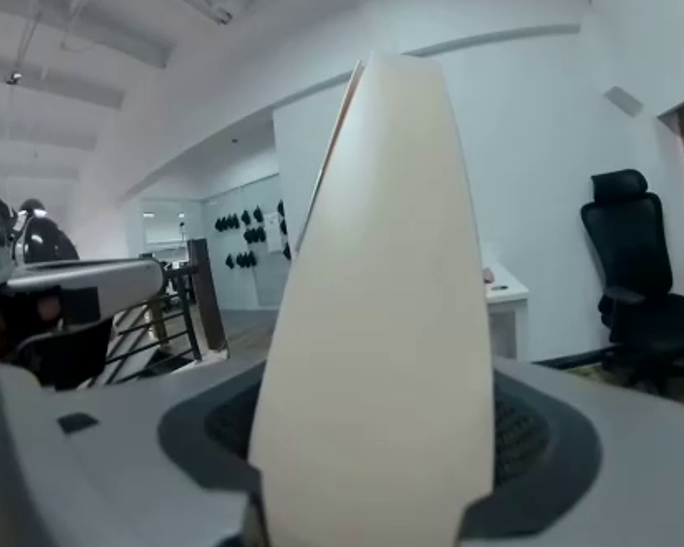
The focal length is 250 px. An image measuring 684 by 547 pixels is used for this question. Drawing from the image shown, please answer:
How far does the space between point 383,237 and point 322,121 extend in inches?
69.78

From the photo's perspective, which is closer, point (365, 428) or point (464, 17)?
point (365, 428)

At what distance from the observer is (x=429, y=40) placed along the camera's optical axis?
109.1cm

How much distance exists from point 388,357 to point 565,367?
5.985 feet

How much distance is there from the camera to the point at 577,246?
107.4cm

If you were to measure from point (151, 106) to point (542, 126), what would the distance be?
3.96m

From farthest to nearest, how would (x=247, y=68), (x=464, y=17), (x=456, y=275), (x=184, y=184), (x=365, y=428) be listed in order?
(x=184, y=184) → (x=247, y=68) → (x=464, y=17) → (x=456, y=275) → (x=365, y=428)

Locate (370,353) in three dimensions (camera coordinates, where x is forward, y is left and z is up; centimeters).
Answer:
(8.0, -0.9, -2.6)

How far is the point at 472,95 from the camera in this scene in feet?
3.69

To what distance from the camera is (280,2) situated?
1404 mm

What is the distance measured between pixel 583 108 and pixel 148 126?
13.738 ft

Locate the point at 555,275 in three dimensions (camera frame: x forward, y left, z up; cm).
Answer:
(115.9, -122.1, -6.1)

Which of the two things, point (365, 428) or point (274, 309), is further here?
point (274, 309)

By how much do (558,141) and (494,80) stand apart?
0.54 meters

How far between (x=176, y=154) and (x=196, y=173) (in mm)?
2636

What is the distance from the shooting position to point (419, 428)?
68 millimetres

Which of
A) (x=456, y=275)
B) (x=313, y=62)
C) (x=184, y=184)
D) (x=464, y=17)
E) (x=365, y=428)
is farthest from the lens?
(x=184, y=184)

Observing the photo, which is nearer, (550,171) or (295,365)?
(295,365)

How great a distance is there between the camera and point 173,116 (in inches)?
83.24

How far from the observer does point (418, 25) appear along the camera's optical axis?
1088mm

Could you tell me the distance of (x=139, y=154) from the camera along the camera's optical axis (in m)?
2.46

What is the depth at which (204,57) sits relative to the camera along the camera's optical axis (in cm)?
183.1

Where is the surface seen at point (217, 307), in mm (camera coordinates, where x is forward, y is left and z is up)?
(2485, 1264, -370)
